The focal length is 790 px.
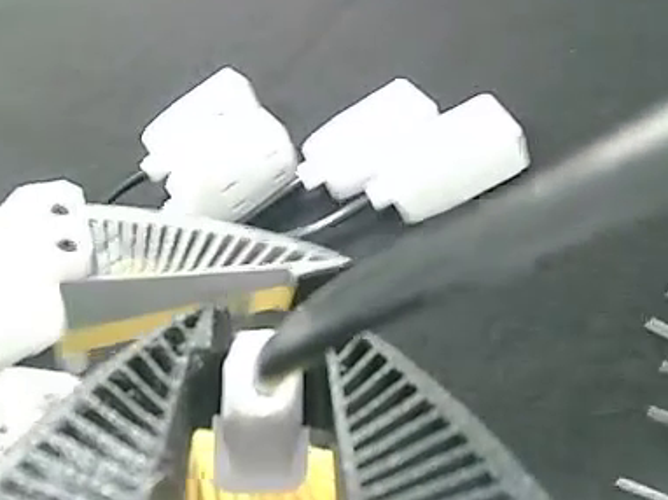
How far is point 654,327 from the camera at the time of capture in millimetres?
228

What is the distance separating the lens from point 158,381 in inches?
4.22

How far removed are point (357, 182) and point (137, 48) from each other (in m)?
0.189

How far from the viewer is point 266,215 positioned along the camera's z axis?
313 millimetres

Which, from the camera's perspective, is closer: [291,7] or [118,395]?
[118,395]

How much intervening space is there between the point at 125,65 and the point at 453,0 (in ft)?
0.576

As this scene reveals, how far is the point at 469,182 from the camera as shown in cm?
27.8

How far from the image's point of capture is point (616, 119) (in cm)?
28.4

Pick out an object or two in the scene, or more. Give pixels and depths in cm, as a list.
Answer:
- white plug (259,430): 12.1 cm

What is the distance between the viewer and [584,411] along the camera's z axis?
0.729ft

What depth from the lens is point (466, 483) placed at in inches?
3.51

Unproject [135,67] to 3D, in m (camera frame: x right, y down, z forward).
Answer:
(-0.104, -0.095, 0.406)

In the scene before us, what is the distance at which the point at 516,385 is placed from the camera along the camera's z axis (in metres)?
0.233

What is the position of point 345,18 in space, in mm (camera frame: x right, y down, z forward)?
(5, -111, 373)

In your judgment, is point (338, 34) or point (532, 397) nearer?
point (532, 397)

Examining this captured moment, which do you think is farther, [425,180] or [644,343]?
[425,180]

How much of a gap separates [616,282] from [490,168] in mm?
61

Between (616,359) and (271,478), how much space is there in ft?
0.442
